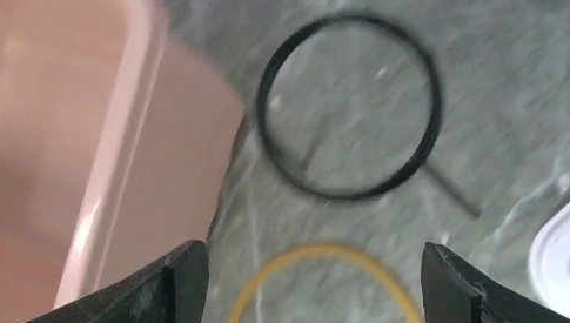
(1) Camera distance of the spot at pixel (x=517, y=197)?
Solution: ~29.5 cm
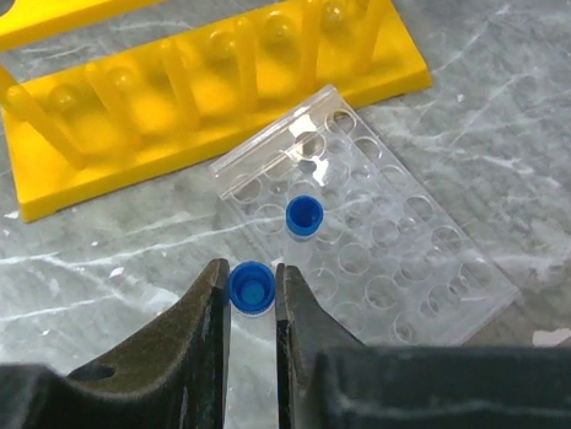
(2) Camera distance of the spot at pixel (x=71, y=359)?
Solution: ~25.7 cm
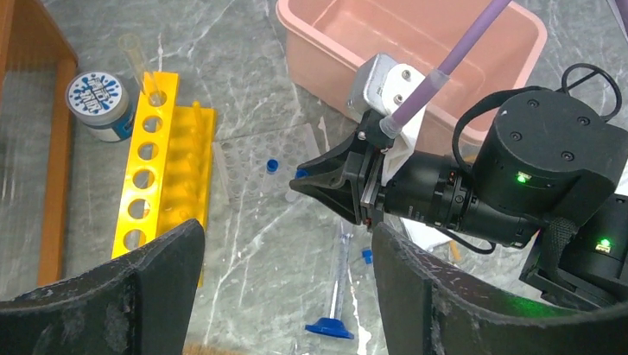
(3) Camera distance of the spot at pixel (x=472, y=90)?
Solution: ~58.4 cm
